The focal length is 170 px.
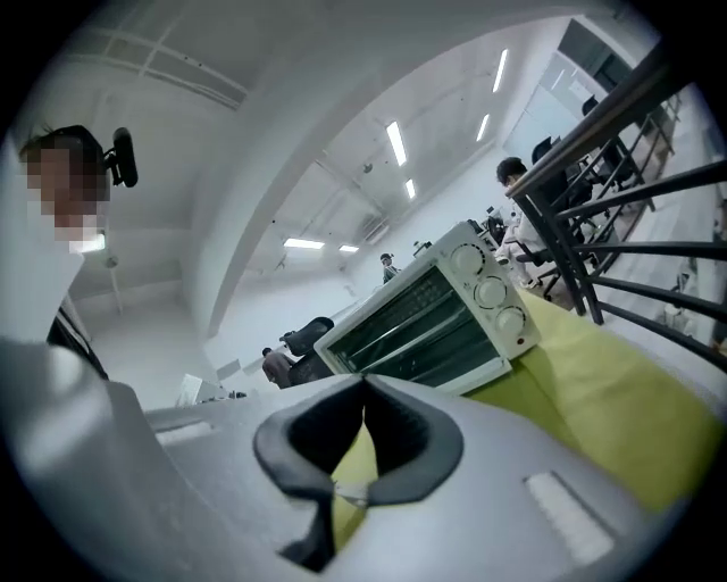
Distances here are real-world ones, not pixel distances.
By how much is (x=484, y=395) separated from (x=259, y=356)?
3266 millimetres

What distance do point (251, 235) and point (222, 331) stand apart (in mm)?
2010

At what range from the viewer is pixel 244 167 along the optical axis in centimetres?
112.4

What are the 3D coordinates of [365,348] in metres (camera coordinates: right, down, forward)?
(0.000, 0.137, 0.398)

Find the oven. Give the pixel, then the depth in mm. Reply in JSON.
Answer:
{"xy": [432, 314], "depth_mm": 320}

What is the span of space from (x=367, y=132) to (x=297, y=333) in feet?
11.091

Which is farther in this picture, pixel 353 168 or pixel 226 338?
pixel 353 168

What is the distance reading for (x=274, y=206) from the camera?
1.267m

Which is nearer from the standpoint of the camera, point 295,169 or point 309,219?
point 295,169

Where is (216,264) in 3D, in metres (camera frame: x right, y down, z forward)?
(-1.606, -0.289, 1.505)

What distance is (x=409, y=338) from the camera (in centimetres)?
35.3

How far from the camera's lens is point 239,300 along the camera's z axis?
2868 mm

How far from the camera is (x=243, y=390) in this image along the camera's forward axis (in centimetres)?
205.6

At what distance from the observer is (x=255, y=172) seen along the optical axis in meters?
1.101

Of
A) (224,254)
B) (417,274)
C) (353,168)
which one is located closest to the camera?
(417,274)

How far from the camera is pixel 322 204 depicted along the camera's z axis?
334.6 centimetres

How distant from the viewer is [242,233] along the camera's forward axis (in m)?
1.270

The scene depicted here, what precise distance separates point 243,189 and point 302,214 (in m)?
2.182
